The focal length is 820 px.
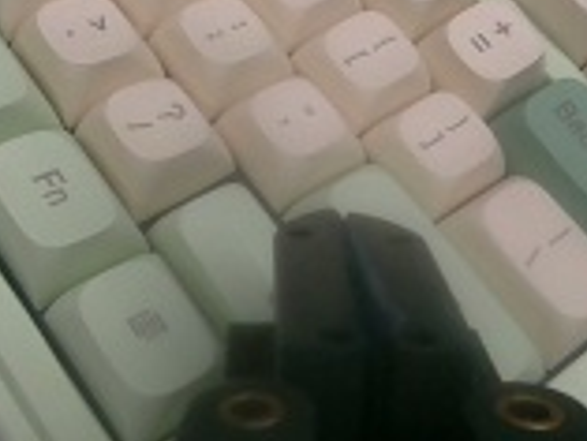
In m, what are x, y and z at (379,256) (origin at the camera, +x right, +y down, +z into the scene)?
(0.009, 0.004, 0.090)

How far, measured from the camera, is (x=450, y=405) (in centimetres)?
7.6

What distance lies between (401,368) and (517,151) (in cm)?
6.6

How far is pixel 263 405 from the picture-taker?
0.235 feet

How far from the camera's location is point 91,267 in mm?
105

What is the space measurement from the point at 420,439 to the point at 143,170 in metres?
0.057

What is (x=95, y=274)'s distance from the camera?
0.105m

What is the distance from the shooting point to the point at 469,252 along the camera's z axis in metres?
0.122

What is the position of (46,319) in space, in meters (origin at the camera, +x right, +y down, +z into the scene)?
(-0.032, 0.013, 0.106)

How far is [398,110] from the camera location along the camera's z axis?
0.131m

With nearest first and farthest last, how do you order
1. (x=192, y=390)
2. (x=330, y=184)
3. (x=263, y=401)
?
(x=263, y=401) → (x=192, y=390) → (x=330, y=184)

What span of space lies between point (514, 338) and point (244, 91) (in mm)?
54

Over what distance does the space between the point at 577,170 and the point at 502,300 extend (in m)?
0.025

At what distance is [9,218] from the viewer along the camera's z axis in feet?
0.348

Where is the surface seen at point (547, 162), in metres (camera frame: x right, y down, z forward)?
(0.040, -0.009, 0.128)

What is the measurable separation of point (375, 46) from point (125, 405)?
7.0 centimetres

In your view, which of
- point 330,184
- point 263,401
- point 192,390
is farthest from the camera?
point 330,184

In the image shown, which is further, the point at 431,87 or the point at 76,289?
the point at 431,87

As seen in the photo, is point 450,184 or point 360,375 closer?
point 360,375

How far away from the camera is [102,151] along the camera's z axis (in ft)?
0.381

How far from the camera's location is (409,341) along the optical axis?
77mm
